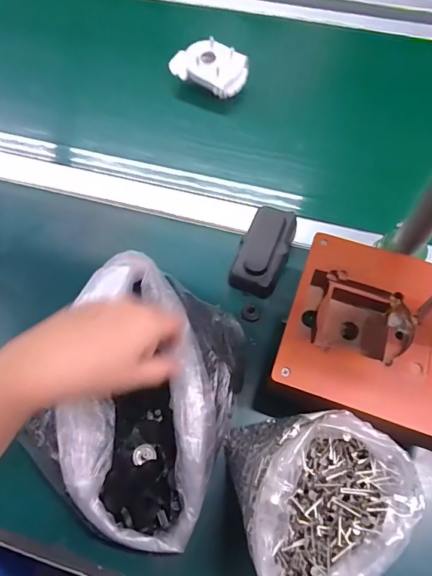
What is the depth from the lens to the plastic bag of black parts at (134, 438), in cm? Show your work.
Edges: (183, 286), (88, 525)
Actual span across the view ≈ 22.1 cm
Span in pixels = √((183 - 88)² + (525 - 286)²) = 257 px
Focal length ≈ 400 px
Depth = focal length × actual span / span in pixels = 400 × 22.1 / 257 = 34.4 cm
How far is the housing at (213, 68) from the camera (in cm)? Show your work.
Edges: (179, 50), (245, 84)
Actual span across the view ≈ 10.3 cm
Span in pixels = √((245 - 179)² + (84 - 50)²) = 74 px
Depth = focal length × actual span / span in pixels = 400 × 10.3 / 74 = 55.7 cm
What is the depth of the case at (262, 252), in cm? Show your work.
Edges: (281, 209), (247, 293)
Actual span across the view ≈ 10.0 cm
Span in pixels = √((281 - 247)² + (293 - 209)²) = 91 px
Depth = focal length × actual span / span in pixels = 400 × 10.0 / 91 = 44.0 cm
